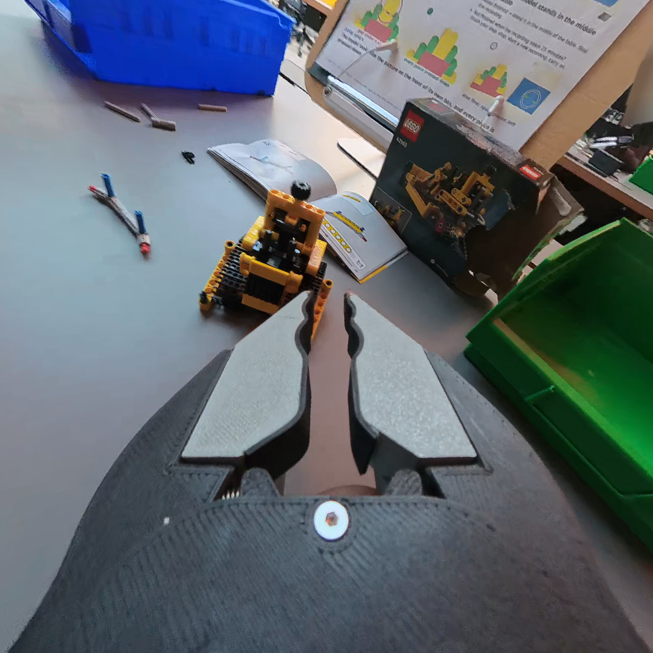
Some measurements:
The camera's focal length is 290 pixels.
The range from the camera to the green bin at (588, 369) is thirty centimetres.
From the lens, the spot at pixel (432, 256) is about thirty-two centimetres away.
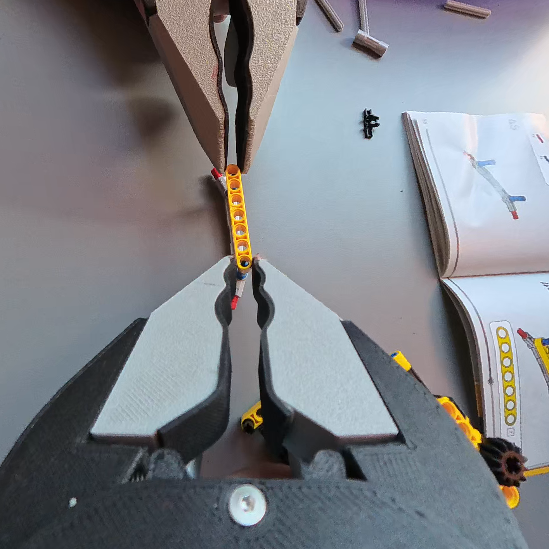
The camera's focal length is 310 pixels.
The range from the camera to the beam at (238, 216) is sixteen centimetres.
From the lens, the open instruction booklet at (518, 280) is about twenty-two centimetres away.
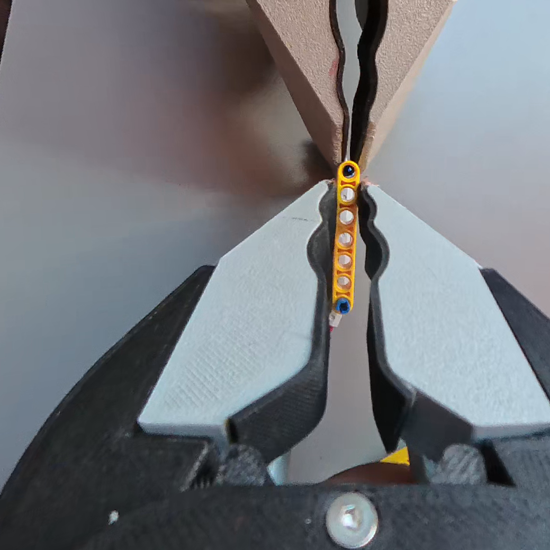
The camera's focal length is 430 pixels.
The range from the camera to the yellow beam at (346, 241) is fourteen centimetres.
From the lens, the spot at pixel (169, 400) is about seven centimetres away.
